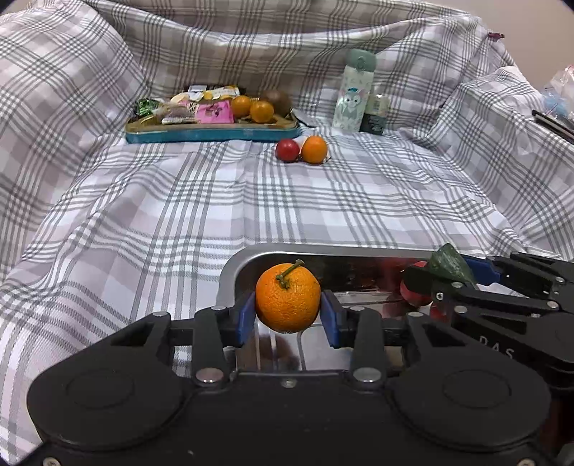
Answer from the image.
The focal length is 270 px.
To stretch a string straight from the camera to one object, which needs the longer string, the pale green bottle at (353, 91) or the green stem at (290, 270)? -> the pale green bottle
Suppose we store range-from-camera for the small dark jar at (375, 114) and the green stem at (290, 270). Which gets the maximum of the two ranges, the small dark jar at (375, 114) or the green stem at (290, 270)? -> the small dark jar
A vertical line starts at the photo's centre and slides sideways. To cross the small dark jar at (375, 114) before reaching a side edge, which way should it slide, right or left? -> right
